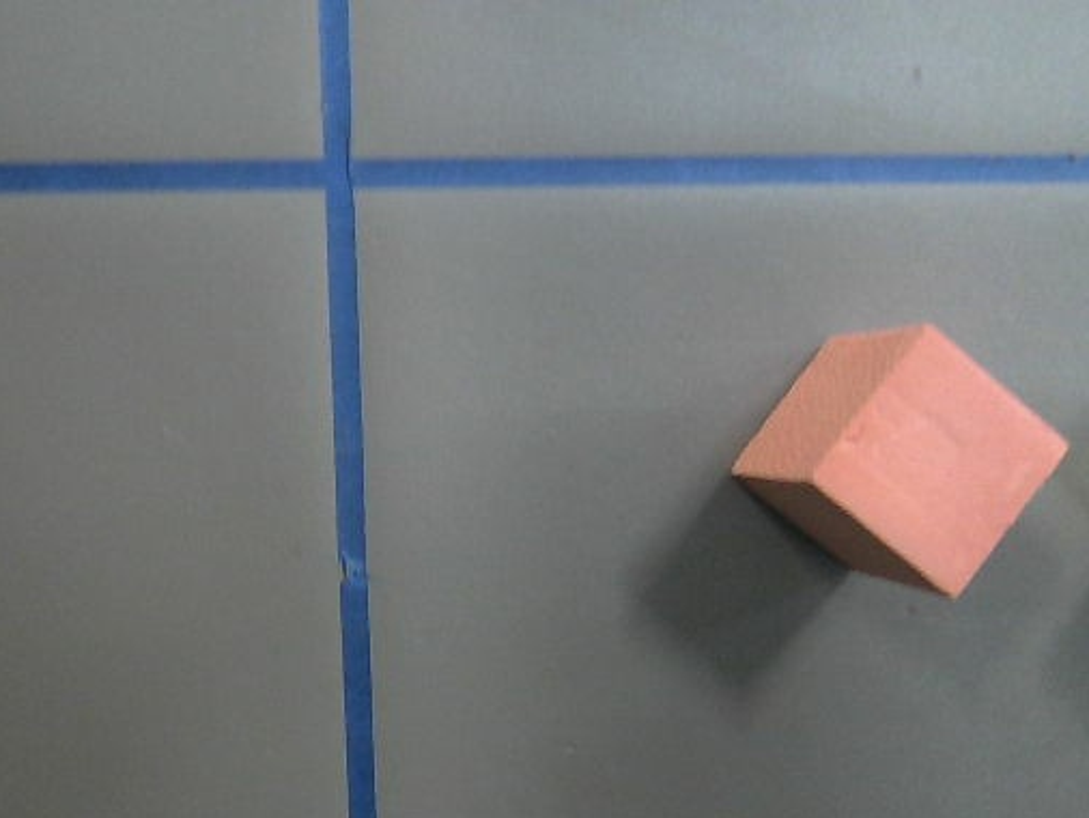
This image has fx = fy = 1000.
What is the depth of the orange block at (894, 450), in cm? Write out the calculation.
Real size ≈ 8.3 cm
Edge pixels: (800, 375), (1002, 537)
Apparent size = √((1002 - 800)² + (537 - 375)²) = 259 px
Distance from the camera = focal length × real size / apparent size = 1000 × 8.3 / 259 = 32.0 cm
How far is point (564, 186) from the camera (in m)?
0.342
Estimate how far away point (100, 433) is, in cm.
33.6
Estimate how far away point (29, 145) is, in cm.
32.5
